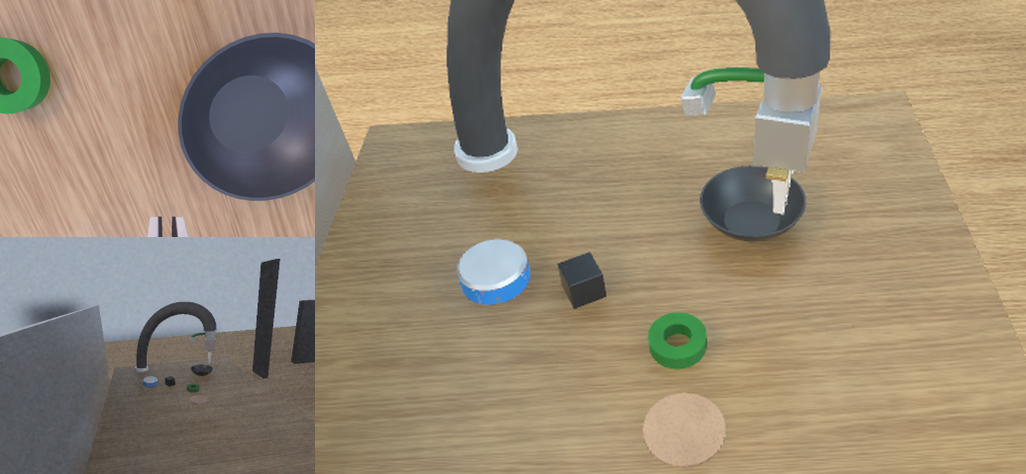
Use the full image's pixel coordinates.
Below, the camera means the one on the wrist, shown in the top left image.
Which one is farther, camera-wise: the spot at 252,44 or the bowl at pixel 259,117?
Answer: bowl at pixel 259,117
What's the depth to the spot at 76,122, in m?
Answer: 0.236
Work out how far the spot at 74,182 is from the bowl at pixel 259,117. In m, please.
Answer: 0.195
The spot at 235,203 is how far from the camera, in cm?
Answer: 24.9
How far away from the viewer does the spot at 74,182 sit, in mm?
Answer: 249
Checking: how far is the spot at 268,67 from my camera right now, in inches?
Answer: 8.3
